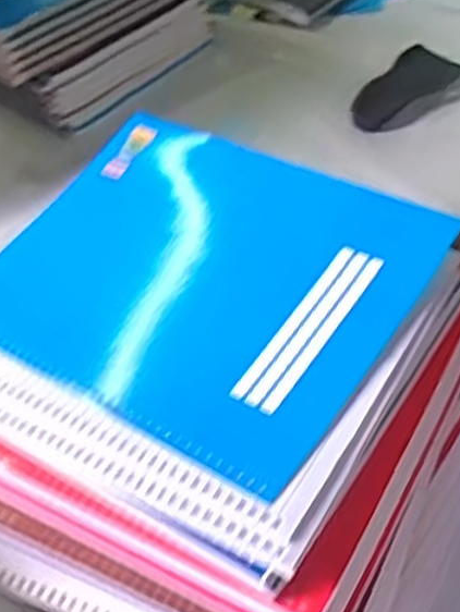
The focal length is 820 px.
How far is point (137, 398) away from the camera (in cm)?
42.0

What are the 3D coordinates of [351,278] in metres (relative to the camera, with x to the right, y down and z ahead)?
(0.067, -0.016, 0.450)

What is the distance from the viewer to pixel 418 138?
0.734 meters

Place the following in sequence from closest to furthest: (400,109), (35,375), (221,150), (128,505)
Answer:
(128,505) < (35,375) < (221,150) < (400,109)

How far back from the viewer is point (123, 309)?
0.458 metres

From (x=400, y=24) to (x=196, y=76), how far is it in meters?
0.215

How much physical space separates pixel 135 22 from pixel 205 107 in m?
0.109

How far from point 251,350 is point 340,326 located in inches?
1.93

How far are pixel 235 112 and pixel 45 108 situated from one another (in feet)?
0.596

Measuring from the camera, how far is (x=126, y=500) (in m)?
0.394

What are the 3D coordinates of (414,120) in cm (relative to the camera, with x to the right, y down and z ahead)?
(16.7, -16.9, 73.6)

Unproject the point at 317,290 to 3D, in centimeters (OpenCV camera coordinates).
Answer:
(4.9, -0.9, 45.2)

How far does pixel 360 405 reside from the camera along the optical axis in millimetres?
409

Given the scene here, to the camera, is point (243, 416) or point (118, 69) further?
point (118, 69)

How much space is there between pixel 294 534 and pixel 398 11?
2.140 ft

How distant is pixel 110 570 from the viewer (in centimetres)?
40.6

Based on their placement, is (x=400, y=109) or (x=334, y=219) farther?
(x=400, y=109)

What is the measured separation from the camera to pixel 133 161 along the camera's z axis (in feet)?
1.797

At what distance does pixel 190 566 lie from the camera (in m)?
0.386

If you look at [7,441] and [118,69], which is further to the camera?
[118,69]

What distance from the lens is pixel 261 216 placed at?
0.477m

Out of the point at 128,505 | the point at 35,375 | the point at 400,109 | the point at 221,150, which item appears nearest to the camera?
the point at 128,505

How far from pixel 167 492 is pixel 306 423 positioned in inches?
2.93
